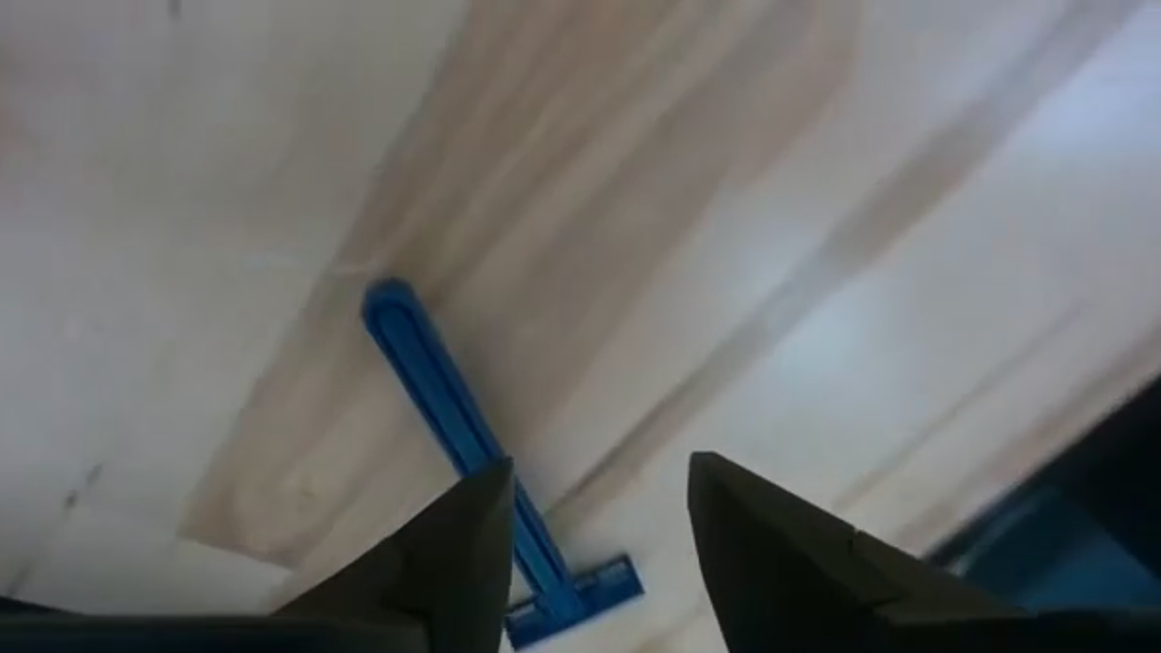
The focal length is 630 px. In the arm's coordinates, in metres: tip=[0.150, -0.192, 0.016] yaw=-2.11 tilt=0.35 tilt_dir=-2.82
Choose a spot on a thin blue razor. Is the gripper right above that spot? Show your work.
Thin blue razor: at (434, 393)
Where the gripper would land: (548, 349)
Error right in the picture: about -0.027 m
Error up in the picture: about -0.001 m
Picture right, in the arm's axes = (cos(yaw), sin(yaw)) = (cos(-2.11), sin(-2.11)) = (-0.513, -0.858)
Picture up, in the arm's axes = (-sin(yaw), cos(yaw)) = (0.858, -0.513)
Move = error right * picture right + error up * picture up = -0.027 * (-0.513, -0.858) + (-0.001) * (0.858, -0.513) = (0.013, 0.024) m
Target = tip + move = (0.150, -0.192) + (0.013, 0.024) = (0.163, -0.168) m
Length of the move = sqrt(0.013^2 + 0.024^2) = 0.027 m
Lined up (within 0.02 m)? 0.027 >= 0.02, so no
